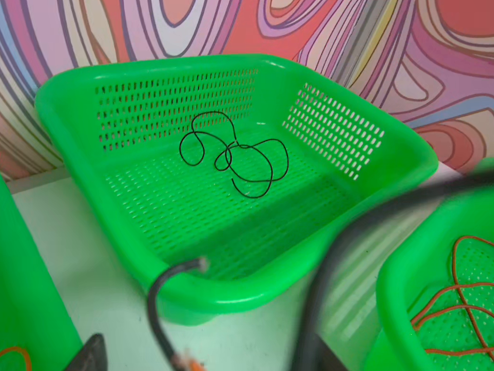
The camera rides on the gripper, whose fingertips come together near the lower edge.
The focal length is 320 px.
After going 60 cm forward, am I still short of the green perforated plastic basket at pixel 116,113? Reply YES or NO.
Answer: NO
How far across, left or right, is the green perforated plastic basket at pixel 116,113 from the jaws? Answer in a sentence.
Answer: It comes to 9.1 cm left.
